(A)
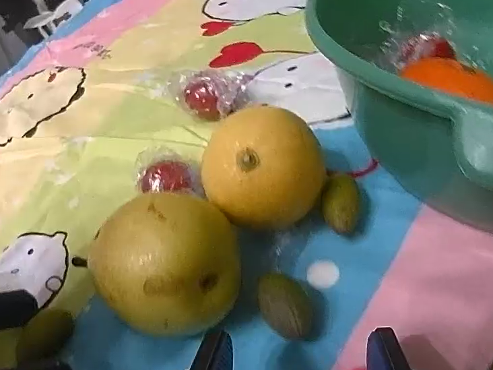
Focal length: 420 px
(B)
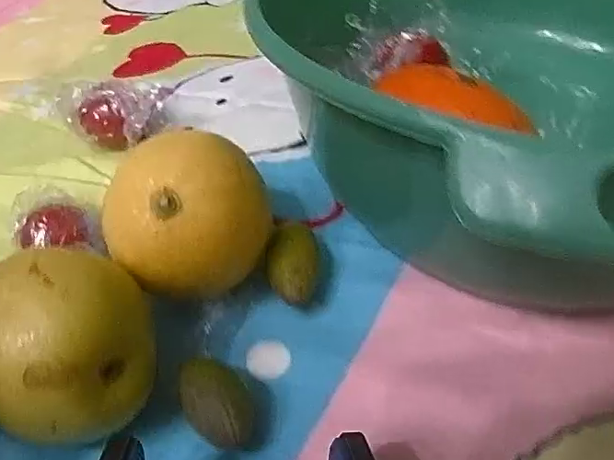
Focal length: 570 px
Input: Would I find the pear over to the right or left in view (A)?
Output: Left.
